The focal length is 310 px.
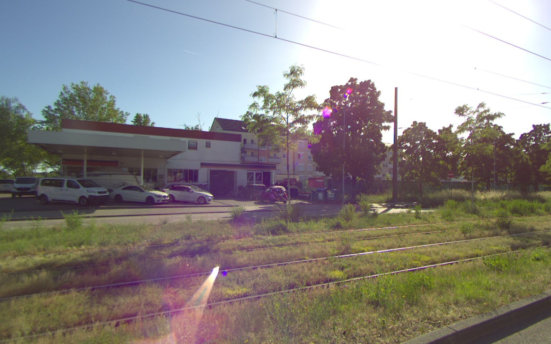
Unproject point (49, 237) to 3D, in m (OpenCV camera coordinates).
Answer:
(-5.87, 1.63, 8.28)

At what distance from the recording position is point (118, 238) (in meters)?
8.92

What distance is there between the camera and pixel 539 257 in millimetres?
5914

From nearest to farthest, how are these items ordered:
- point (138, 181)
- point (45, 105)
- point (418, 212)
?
point (418, 212), point (138, 181), point (45, 105)

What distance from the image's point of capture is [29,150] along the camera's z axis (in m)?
55.1

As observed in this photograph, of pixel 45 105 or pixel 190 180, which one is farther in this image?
pixel 45 105

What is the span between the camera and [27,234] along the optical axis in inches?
352

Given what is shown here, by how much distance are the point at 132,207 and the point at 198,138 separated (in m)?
17.1

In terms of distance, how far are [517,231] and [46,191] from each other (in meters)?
27.5

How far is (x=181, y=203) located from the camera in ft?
83.5

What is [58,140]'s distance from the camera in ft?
73.9

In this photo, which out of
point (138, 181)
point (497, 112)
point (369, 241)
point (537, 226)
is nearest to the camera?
point (369, 241)

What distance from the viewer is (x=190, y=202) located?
87.2 ft

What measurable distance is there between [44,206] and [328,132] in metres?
23.7

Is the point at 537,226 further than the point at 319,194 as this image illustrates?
No

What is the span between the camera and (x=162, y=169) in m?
35.2

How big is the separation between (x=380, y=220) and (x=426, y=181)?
35306 millimetres

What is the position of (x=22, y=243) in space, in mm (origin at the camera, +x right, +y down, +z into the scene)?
(-6074, 1658, 7668)

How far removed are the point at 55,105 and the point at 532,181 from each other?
82754 mm

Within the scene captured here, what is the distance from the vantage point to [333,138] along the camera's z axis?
31311 mm

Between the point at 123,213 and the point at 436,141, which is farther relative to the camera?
the point at 436,141

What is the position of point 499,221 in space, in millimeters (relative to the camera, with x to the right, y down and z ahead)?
(8387, 1792, 11524)

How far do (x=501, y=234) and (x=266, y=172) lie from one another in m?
35.2
